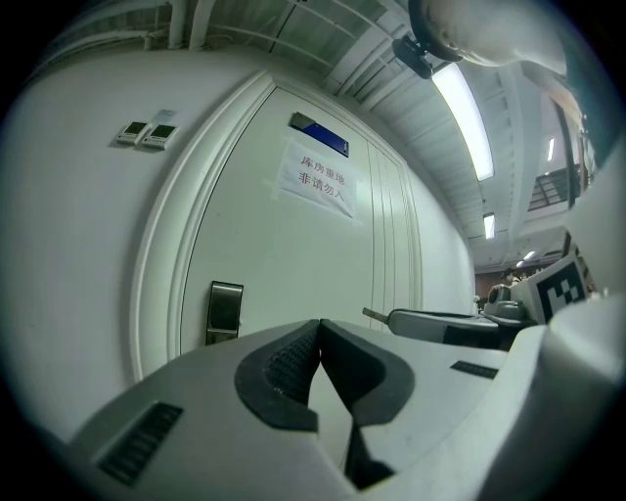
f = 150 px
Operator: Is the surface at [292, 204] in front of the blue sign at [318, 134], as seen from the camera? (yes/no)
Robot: Yes
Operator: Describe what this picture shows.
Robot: A wide, fisheye view past a gripper's dark jaws shows a closed pale door with a paper notice and a blue sign on it, in a room with white walls and bright ceiling lights.
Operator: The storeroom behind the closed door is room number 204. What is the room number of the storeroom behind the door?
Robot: Room 204.
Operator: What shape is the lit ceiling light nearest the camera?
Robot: It is a long, narrow rectangle.
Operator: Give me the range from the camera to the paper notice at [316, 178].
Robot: 18.8 inches.
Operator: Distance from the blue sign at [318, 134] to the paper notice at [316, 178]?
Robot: Estimated: 9.5 inches.
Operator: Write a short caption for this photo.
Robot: A gripper faces a closed door with a printed notice.
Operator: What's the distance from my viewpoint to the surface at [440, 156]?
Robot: The depth is 45.1 inches.
